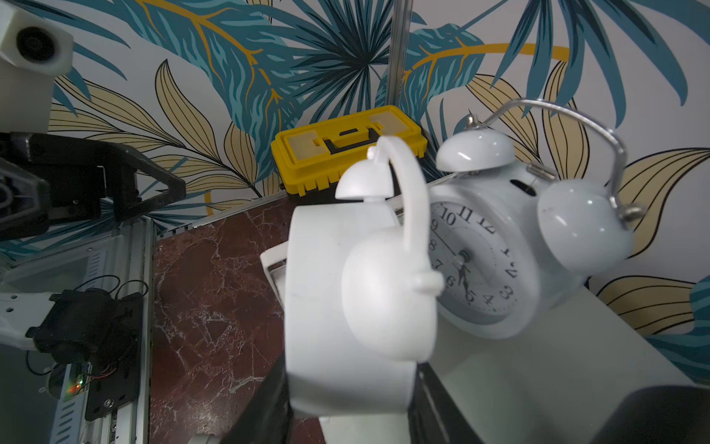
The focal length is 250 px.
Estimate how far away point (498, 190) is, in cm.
11.2
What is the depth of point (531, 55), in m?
0.409
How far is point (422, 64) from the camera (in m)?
0.620
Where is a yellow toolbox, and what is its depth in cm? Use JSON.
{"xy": [316, 150], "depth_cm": 55.1}
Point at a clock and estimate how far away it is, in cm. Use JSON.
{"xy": [526, 232], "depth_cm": 10.0}
